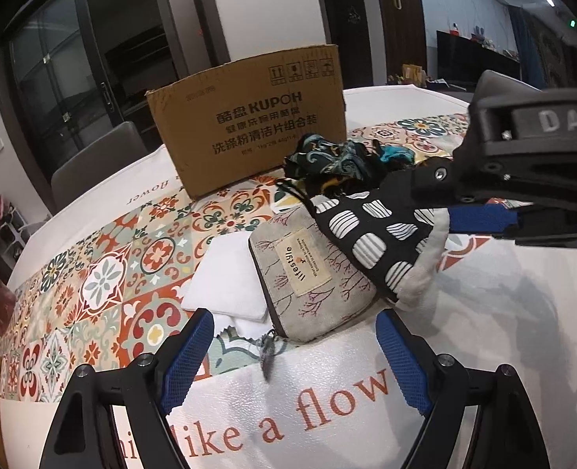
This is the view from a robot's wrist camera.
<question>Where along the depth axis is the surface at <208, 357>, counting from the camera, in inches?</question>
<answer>Roughly 6.0 in.</answer>
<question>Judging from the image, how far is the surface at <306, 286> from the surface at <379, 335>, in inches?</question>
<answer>Looks like 2.4 in.</answer>
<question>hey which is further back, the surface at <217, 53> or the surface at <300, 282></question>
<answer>The surface at <217, 53> is the farther one.</answer>
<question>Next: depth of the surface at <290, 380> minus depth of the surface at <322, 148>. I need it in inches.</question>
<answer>Approximately -3.9 in.</answer>
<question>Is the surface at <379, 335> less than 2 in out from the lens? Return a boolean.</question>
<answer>false</answer>
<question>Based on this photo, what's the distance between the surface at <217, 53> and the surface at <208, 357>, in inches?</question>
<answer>Around 57.4 in.</answer>
